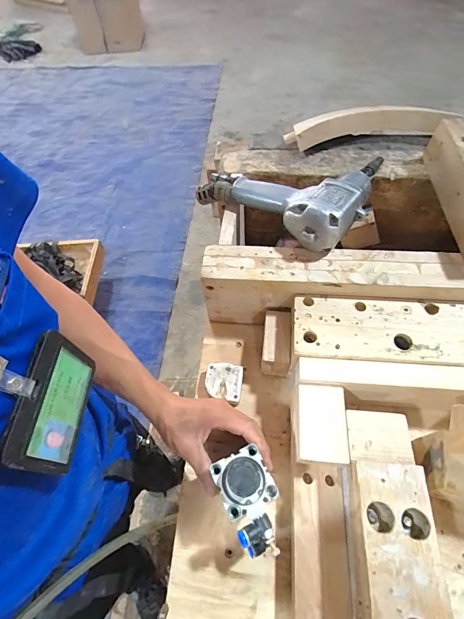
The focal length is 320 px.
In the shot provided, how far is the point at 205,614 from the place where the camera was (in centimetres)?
32.3

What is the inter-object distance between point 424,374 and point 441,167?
0.300 meters

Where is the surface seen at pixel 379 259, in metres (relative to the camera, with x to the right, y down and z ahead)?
(0.188, -0.063, 0.410)

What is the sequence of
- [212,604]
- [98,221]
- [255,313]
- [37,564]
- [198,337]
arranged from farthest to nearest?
[98,221] → [198,337] → [255,313] → [212,604] → [37,564]

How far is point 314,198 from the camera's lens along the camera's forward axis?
0.394 metres

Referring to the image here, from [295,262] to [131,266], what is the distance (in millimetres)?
1511

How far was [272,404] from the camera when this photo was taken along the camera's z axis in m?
0.433

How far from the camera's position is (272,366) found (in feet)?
1.381

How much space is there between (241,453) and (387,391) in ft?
0.614

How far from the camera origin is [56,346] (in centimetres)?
25.9

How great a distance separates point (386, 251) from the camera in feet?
1.361

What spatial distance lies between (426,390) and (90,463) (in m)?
0.370

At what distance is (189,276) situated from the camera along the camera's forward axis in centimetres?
170.3

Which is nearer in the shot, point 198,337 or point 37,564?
point 37,564

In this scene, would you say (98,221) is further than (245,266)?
Yes

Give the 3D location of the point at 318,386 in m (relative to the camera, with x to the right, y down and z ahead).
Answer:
(0.100, 0.088, 0.370)

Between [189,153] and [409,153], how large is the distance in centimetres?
218.6

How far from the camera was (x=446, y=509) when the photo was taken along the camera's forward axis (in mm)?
369

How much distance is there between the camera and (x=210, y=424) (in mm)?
353

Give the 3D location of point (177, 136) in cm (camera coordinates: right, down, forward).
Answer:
(-43.5, -137.4, 254.7)

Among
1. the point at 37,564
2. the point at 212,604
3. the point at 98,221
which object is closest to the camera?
the point at 37,564

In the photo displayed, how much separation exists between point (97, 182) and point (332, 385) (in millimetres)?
2469
